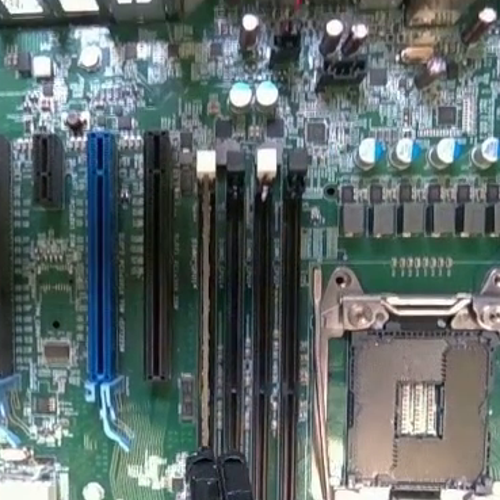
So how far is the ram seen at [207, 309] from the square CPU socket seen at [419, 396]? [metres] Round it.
0.08 metres
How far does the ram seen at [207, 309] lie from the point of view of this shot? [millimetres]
182 millimetres
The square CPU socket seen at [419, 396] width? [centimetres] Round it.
5 centimetres
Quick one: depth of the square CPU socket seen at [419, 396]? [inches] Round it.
8 inches
